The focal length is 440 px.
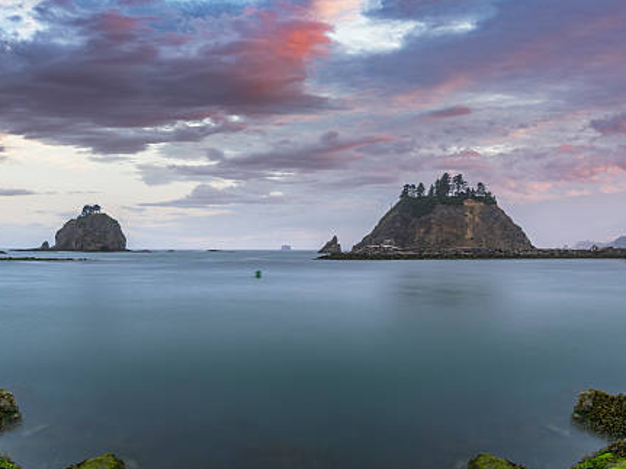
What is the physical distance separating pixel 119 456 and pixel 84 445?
48.4 inches

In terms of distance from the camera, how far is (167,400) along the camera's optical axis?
1362 cm

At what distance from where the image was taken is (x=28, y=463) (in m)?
9.33

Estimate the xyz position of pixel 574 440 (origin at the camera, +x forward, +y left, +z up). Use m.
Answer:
(11.02, -6.34, -5.04)

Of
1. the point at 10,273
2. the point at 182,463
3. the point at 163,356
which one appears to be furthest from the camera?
the point at 10,273

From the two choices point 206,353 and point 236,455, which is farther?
point 206,353

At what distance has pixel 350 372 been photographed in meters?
16.9

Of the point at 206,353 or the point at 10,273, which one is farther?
the point at 10,273

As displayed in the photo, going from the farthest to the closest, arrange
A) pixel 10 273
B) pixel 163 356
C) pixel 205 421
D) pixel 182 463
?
pixel 10 273 > pixel 163 356 > pixel 205 421 > pixel 182 463

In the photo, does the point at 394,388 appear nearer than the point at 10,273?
Yes

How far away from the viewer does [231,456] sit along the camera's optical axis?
384 inches

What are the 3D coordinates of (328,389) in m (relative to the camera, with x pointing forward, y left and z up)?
(14.76, -0.51, -5.21)

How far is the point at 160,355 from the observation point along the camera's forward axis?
19.8 meters

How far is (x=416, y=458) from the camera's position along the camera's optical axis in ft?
32.8

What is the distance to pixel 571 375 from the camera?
56.1 ft

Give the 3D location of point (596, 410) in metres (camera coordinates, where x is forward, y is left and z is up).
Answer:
(12.08, -7.52, -4.71)

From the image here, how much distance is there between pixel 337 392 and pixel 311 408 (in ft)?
5.71

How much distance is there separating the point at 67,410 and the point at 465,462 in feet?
35.6

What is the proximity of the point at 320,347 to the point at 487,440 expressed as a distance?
36.5 feet

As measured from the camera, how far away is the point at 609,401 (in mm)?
12088

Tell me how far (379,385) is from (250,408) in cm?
480

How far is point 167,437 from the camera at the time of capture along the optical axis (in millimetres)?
10732

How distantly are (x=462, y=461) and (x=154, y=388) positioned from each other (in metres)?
9.95
